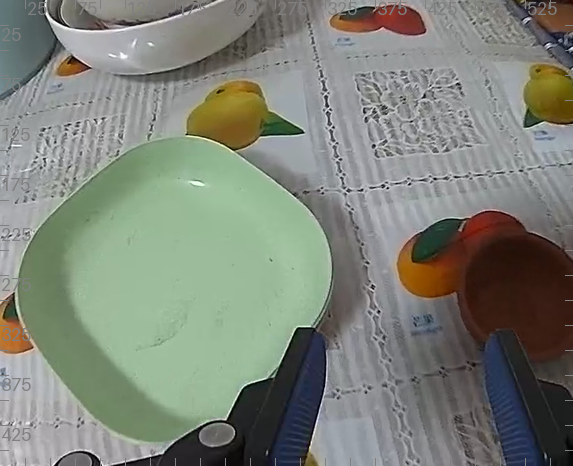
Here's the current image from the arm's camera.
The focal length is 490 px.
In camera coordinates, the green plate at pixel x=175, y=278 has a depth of 25.2 centimeters.
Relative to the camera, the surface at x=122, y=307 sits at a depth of 24.5 centimeters.
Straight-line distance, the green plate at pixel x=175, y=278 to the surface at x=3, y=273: 12.9 centimeters.
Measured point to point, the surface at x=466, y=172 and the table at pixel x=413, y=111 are 6.2 centimeters apart.
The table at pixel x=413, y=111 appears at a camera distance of 32.6 centimeters.
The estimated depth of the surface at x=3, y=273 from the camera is 27.7 centimeters.
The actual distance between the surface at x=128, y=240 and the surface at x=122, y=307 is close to 3.9 centimeters.
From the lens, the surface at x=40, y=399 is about 23.5 centimeters away.
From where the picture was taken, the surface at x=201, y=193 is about 27.1 centimeters away.
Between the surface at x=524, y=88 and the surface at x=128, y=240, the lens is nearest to the surface at x=128, y=240.
